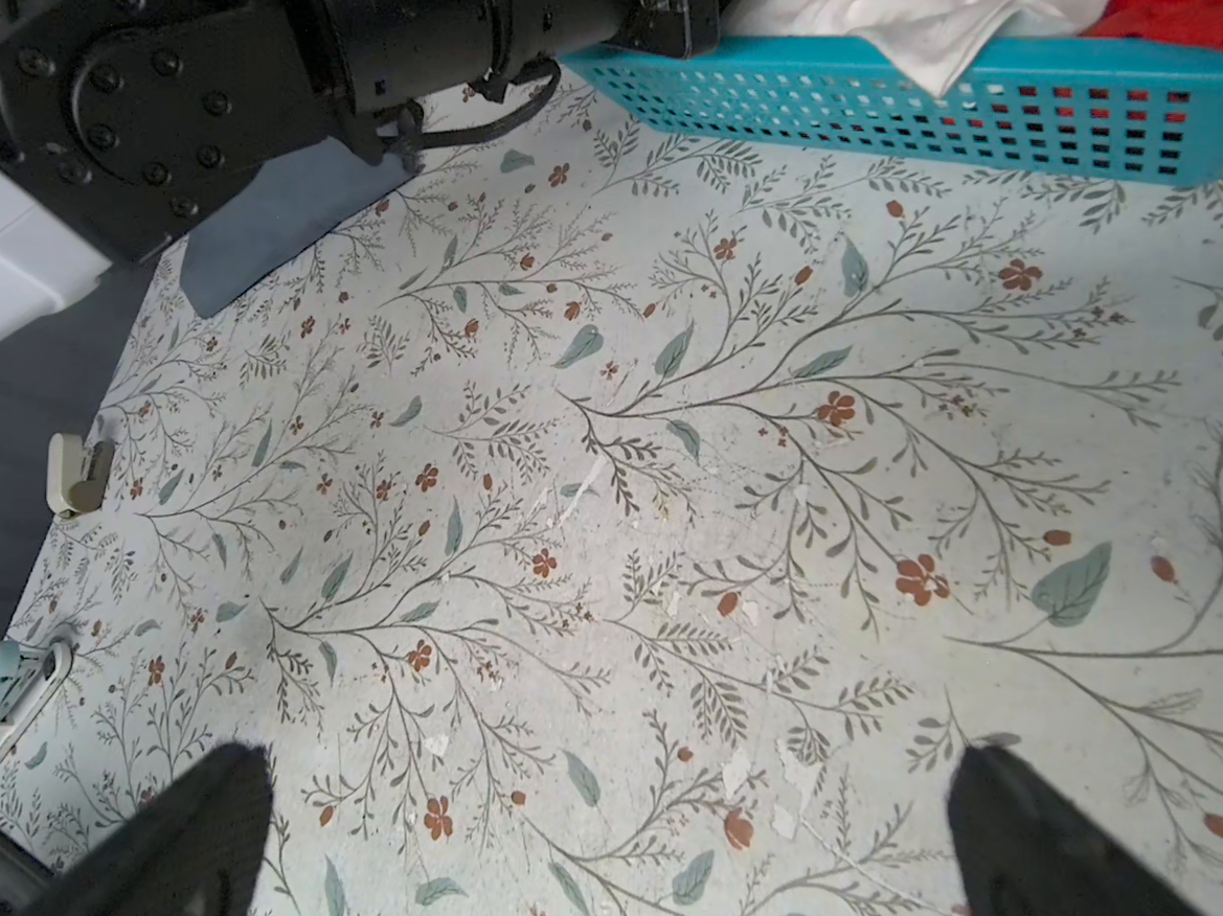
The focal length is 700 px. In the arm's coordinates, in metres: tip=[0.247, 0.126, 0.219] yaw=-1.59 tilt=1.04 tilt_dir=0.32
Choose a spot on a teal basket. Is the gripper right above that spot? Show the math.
Teal basket: pixel (1147, 112)
Spot straight below the gripper: (888, 773)
Gap right in the picture ≈ 0.128 m
Gap up in the picture ≈ 0.179 m
Picture right, in the arm's axes = (cos(yaw), sin(yaw)) = (cos(-1.59), sin(-1.59)) = (-0.019, -1.000)
Picture up, in the arm's axes = (-sin(yaw), cos(yaw)) = (1.000, -0.019)
Move = gap right * picture right + gap up * picture up = 0.128 * (-0.019, -1.000) + 0.179 * (1.000, -0.019) = (0.177, -0.131) m
Goal = tip + move = (0.247, 0.126) + (0.177, -0.131) = (0.424, -0.005) m
Length of the move = sqrt(0.177^2 + (-0.131)^2) = 0.220 m
Lined up (within 0.02 m)? 0.220 >= 0.02, so no
